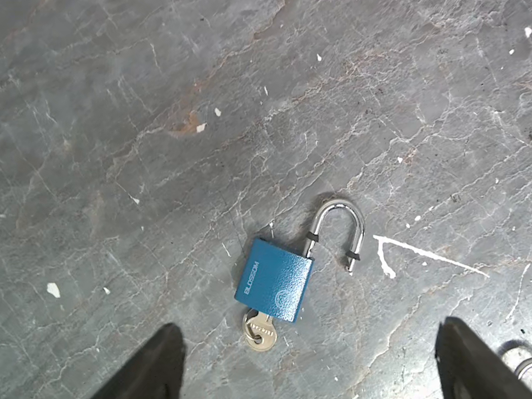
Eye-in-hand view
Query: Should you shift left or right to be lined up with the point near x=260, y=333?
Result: left
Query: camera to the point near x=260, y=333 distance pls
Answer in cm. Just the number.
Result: 19.9
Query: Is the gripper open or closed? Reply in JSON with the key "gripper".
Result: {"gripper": "open"}
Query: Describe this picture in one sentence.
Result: An open blue padlock with a key in it lies on a worn, dark grey surface, with two dark, blurry gripper fingers at the bottom of the view.
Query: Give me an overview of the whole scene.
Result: The camera looks down on a scuffed grey surface covered in pale cracks, scratches and small white flecks. Near the middle is a blue padlock with its shackle open and a key at its bottom end. Two dark, out-of-focus gripper fingers reach in from the bottom edge, and part of a round metallic object shows in the lower right corner.
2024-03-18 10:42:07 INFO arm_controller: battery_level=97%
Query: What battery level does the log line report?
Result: The log line reports a battery level of 97%.
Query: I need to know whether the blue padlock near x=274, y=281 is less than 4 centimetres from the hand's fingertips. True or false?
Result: false
